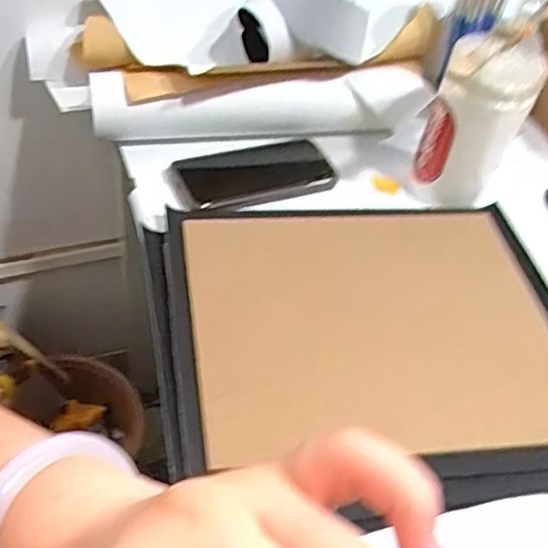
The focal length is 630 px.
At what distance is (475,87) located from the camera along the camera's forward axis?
564 mm

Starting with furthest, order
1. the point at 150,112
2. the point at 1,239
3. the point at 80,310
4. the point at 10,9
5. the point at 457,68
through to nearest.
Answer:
the point at 80,310
the point at 1,239
the point at 10,9
the point at 150,112
the point at 457,68

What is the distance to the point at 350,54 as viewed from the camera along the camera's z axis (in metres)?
0.677

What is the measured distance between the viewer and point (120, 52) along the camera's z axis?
727mm

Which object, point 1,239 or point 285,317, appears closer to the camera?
point 285,317

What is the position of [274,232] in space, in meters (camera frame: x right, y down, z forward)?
(0.000, -0.039, 0.589)

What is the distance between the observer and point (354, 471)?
0.163 meters

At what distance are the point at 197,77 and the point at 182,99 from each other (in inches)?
1.14

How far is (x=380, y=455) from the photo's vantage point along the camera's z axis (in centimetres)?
16.1

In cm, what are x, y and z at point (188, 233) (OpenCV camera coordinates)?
(-7.9, -3.8, 57.9)

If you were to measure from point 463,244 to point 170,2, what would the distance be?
0.545 metres

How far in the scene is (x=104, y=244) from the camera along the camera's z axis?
998 mm

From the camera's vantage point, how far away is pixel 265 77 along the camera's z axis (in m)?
0.656

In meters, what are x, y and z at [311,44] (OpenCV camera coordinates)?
(0.037, -0.232, 0.657)

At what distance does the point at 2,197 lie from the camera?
874 millimetres

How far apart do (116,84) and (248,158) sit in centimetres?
15.8

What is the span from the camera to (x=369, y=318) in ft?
1.849

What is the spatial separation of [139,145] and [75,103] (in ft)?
0.406

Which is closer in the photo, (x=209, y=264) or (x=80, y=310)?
(x=209, y=264)

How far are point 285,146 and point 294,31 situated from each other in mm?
115

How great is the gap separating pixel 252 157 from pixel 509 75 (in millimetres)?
263

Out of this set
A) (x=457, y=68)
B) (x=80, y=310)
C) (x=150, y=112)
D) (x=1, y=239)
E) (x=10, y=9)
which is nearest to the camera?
(x=457, y=68)

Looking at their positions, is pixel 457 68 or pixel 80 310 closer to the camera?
pixel 457 68
